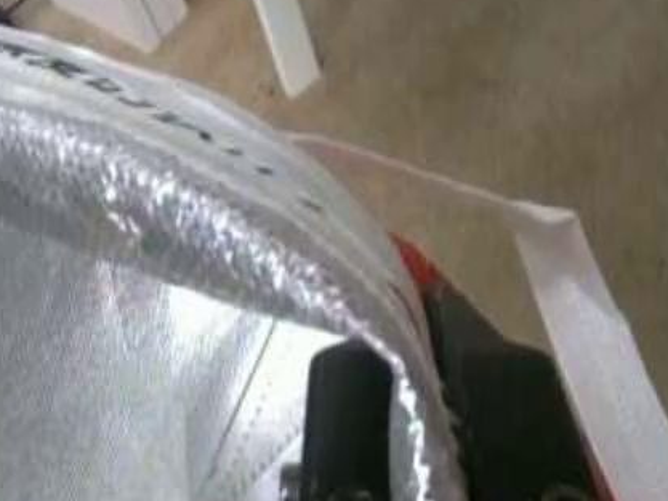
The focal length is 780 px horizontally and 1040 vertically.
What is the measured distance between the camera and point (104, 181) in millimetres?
130

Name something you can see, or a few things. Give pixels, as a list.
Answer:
- white strap (607, 360)

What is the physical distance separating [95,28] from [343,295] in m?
1.321

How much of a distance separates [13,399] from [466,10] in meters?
0.879

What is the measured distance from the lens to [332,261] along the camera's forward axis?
0.403 ft

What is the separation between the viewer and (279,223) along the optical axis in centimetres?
12.7

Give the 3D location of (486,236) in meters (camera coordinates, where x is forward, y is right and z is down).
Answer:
(0.759, 0.149, -0.009)

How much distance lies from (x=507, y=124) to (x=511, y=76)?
0.201 feet

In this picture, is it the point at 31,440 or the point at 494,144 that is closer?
the point at 31,440

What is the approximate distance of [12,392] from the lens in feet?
0.608

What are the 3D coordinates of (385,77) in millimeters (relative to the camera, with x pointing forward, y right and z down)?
(987, 64, -161)

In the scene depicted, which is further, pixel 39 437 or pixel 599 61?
pixel 599 61

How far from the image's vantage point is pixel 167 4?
127.1 cm

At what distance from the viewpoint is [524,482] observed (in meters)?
0.103

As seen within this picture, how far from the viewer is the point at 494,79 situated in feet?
2.949

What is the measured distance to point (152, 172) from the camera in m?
0.129

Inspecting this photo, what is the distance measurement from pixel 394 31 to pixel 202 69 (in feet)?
1.027
